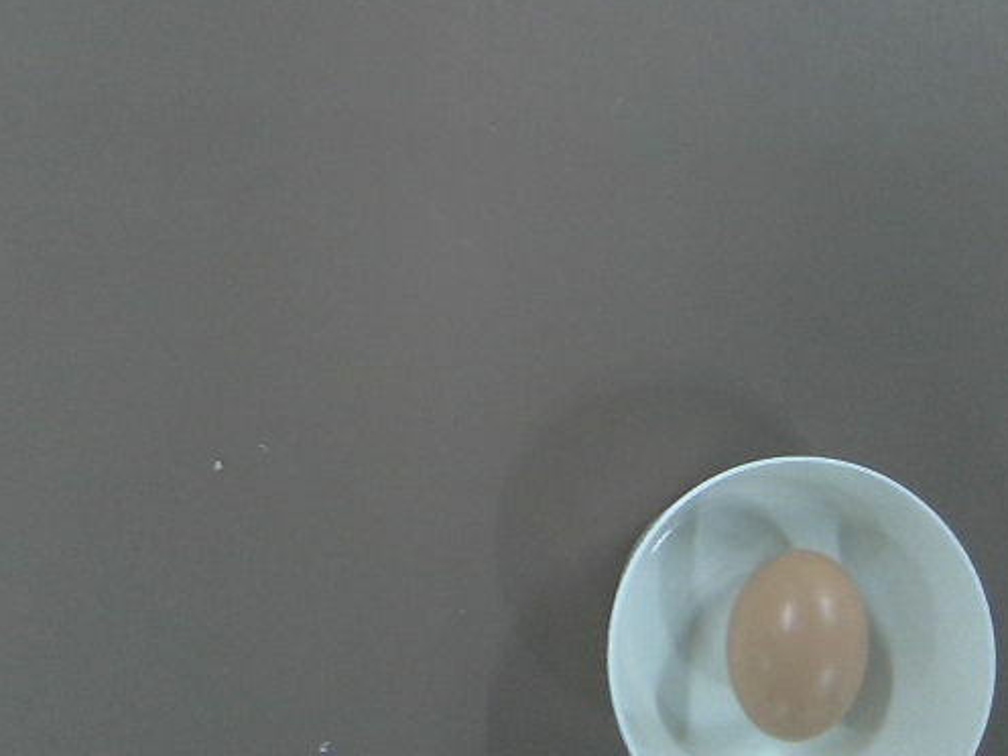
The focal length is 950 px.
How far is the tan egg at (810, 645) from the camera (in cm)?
29.6
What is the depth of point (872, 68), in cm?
35.8
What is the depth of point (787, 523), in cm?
33.4
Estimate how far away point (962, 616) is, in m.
0.297
